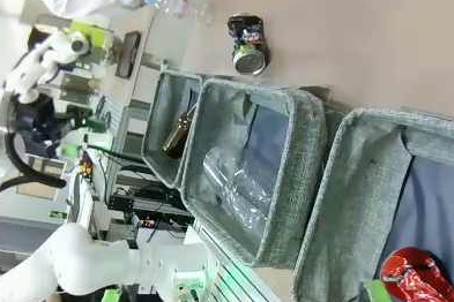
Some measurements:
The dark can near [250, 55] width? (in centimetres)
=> Roughly 5.7 cm.
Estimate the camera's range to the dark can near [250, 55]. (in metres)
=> Roughly 0.704 m.
